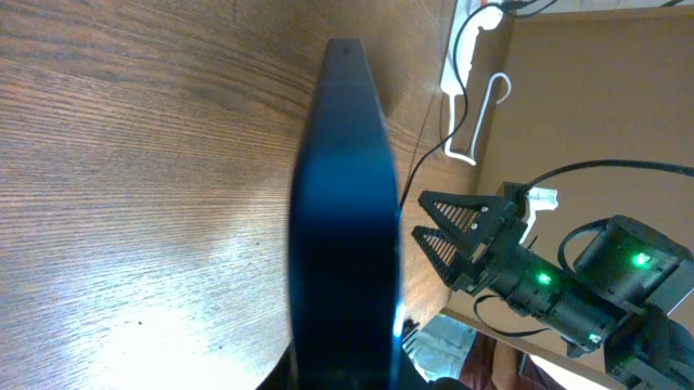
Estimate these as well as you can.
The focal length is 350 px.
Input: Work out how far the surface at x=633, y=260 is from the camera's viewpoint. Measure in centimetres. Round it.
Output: 29 centimetres.
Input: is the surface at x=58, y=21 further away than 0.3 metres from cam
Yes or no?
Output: No
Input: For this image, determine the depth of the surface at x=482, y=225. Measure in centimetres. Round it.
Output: Approximately 33 centimetres.
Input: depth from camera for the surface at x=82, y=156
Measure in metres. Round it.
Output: It's roughly 0.16 metres from the lens.
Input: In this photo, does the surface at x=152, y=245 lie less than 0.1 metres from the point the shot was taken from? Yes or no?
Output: No
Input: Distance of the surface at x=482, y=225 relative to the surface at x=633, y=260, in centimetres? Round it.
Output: About 12 centimetres apart.
